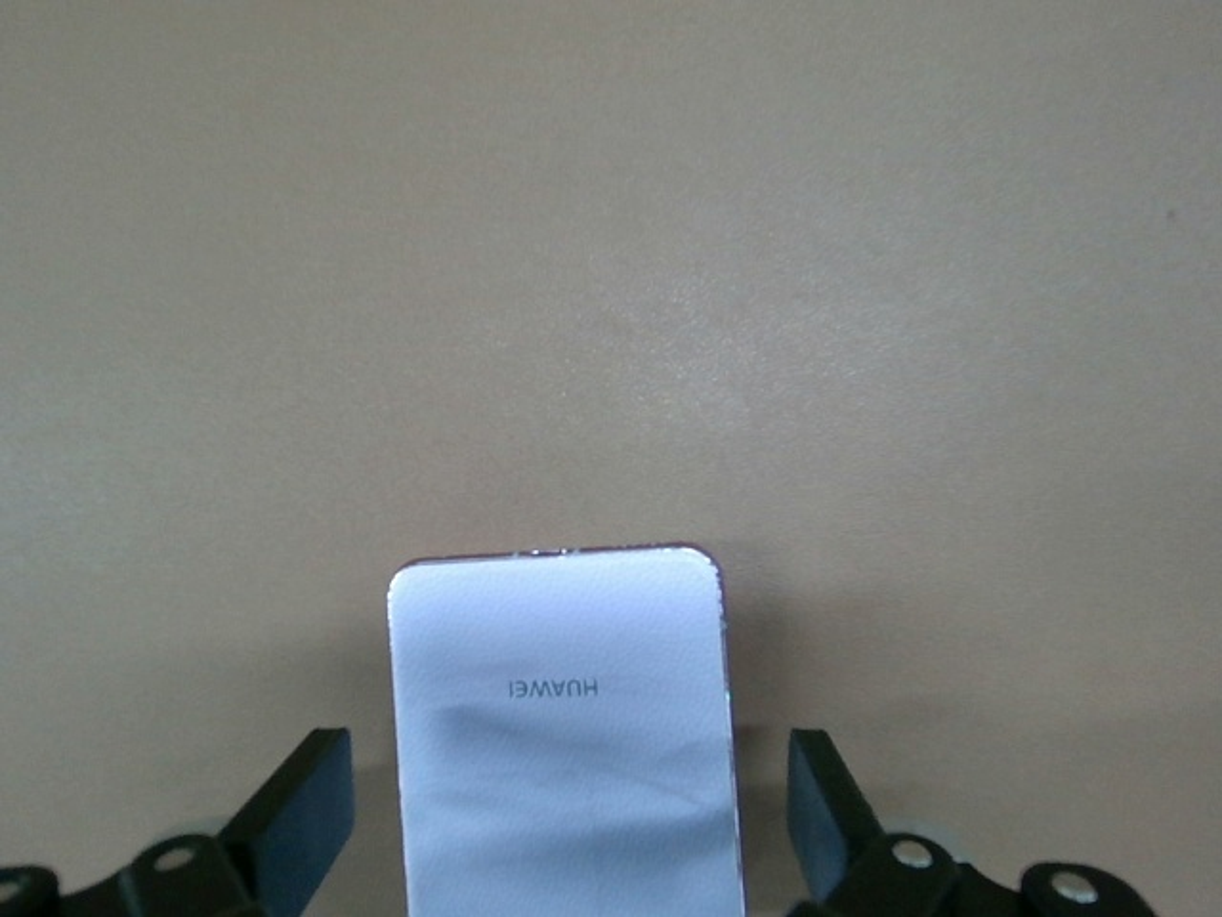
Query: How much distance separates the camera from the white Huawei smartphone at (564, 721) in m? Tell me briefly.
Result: From the viewpoint of this photo, the white Huawei smartphone at (564, 721) is 0.155 meters away.
